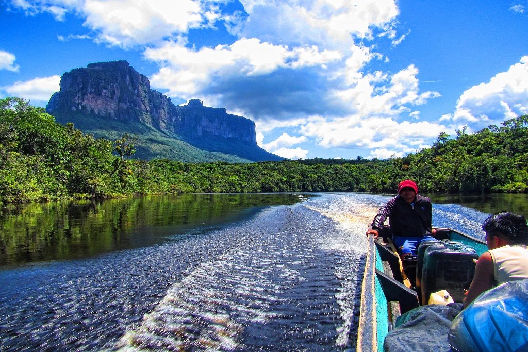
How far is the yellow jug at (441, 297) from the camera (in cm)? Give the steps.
Endpoints: (428, 300), (454, 301)
Real size ≈ 27.7 cm
Size in the image = √((454 - 428)² + (301 - 300)²) = 26 px
Focal length ≈ 290 px
Depth = focal length · real size / size in the image = 290 · 27.7 / 26 = 309.0 cm
